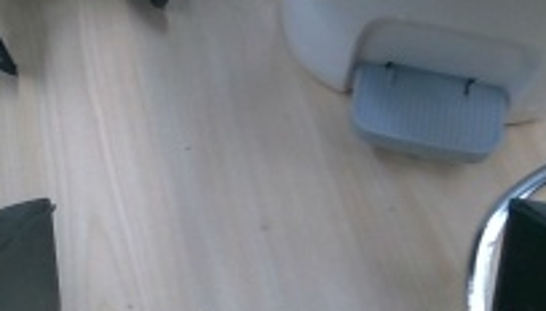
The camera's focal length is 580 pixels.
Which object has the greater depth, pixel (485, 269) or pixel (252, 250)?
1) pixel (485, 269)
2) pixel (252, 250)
2
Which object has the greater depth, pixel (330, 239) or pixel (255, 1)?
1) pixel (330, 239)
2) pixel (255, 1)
2
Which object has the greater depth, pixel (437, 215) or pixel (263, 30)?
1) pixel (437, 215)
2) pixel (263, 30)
2
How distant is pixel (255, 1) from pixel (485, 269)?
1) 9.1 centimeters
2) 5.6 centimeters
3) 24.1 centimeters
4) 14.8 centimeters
3
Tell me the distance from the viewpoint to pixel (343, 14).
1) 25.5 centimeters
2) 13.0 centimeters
1
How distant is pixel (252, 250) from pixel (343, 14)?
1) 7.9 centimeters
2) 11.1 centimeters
2
